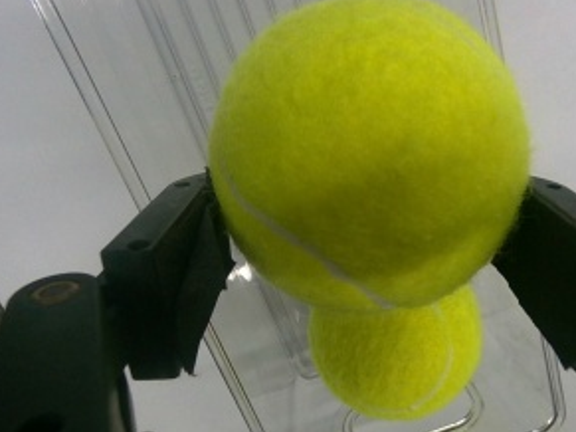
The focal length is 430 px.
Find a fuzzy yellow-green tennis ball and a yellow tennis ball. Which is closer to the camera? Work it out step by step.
Fuzzy yellow-green tennis ball: pixel (386, 68), depth ~ 6.5 cm
Yellow tennis ball: pixel (396, 357), depth ~ 14.2 cm
Depths: 6.5 < 14.2
Closer to the camera: fuzzy yellow-green tennis ball
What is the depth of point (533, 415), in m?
0.243
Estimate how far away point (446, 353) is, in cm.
14.3
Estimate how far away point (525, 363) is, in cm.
22.9
